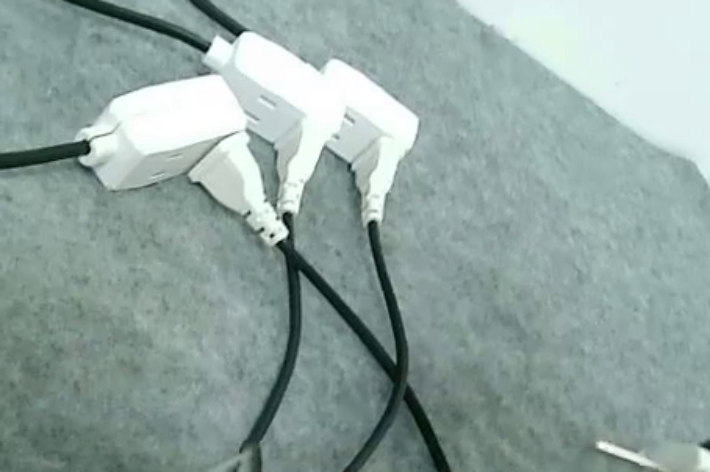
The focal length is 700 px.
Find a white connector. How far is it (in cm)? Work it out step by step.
Pixel: (379, 130)
Opposite edges: (369, 81), (379, 221)
Apparent size = sqrt((379 - 369)**2 + (221 - 81)**2) = 140 px
Actual size ~ 6.1 cm
Depth = focal length * actual size / apparent size = 700 * 6.1 / 140 = 30.5 cm
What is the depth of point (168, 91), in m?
0.221
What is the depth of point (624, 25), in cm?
53.8
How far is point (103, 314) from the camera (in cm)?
20.6
